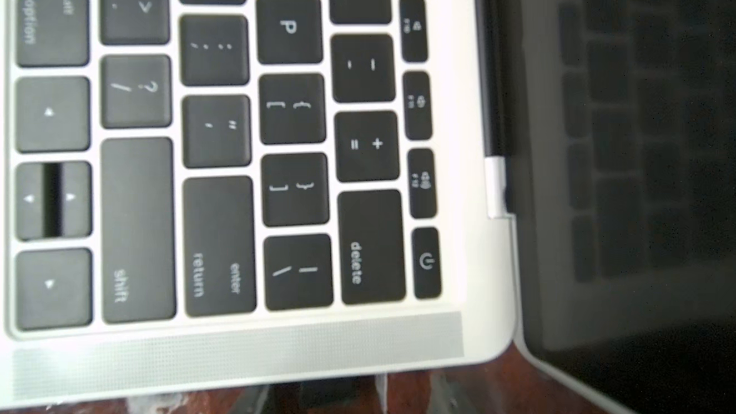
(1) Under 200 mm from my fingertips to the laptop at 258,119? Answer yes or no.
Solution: yes
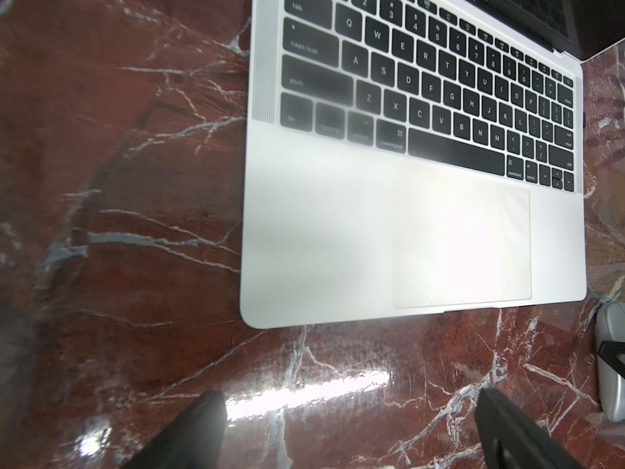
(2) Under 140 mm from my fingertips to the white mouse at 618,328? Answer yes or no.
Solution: no
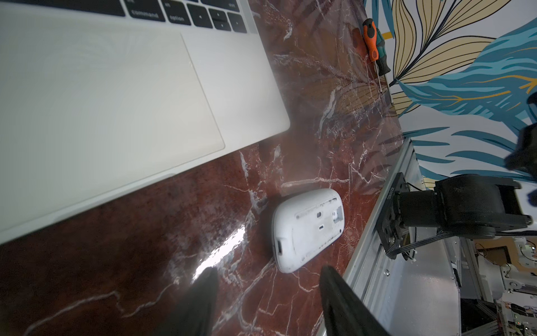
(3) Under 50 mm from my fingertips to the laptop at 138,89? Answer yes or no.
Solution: no
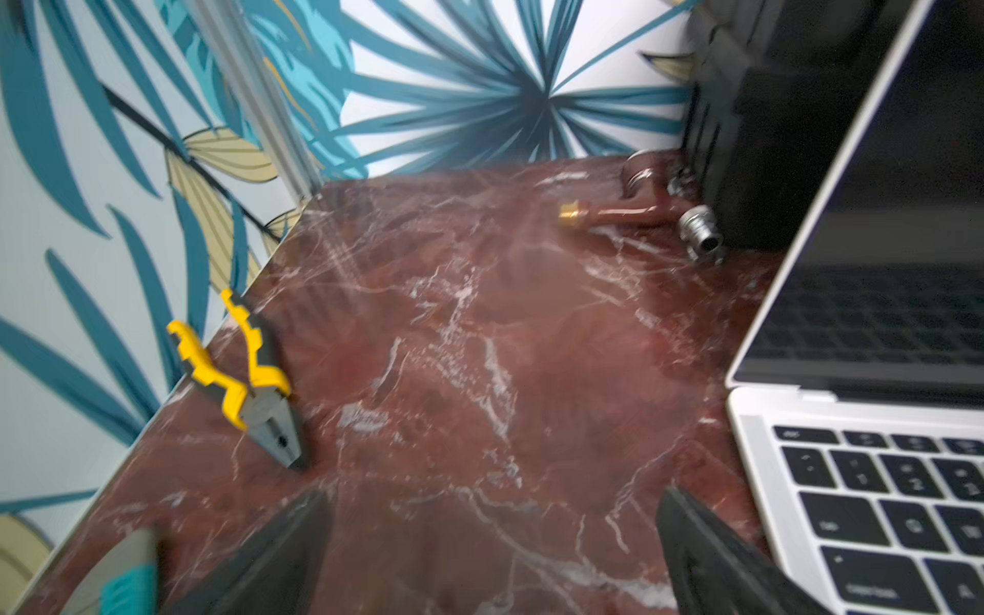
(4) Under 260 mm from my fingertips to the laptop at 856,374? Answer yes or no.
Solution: yes
